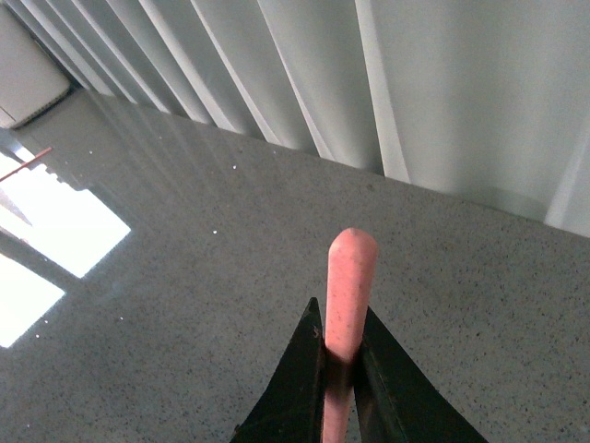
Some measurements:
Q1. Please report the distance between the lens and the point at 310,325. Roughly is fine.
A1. About 8 cm.

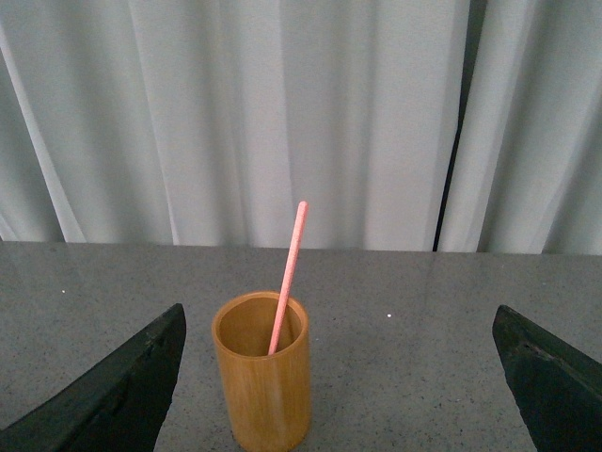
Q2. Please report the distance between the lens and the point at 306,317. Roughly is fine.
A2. About 32 cm.

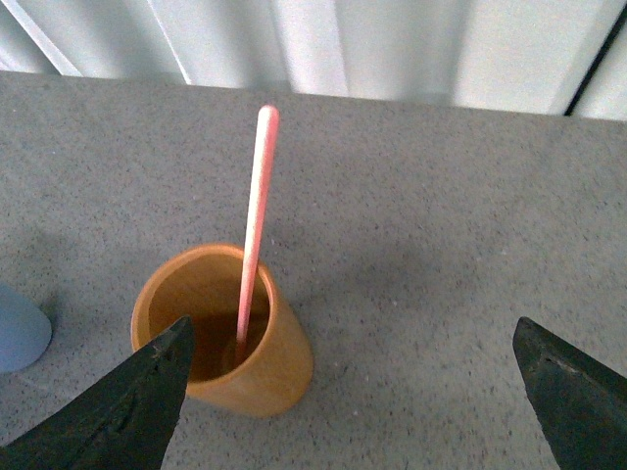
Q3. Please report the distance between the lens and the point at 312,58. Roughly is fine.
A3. About 43 cm.

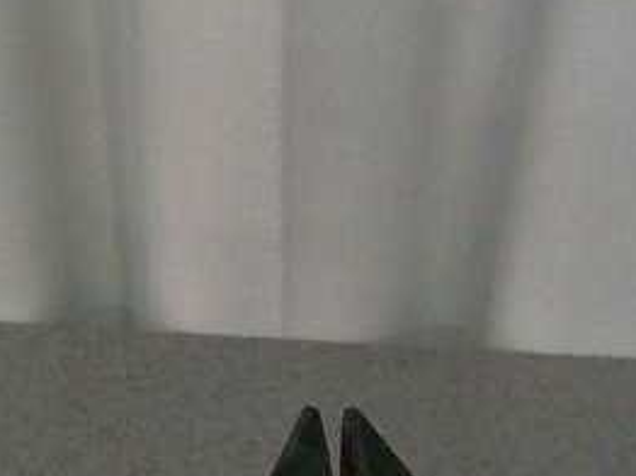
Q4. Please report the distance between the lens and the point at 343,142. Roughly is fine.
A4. About 48 cm.

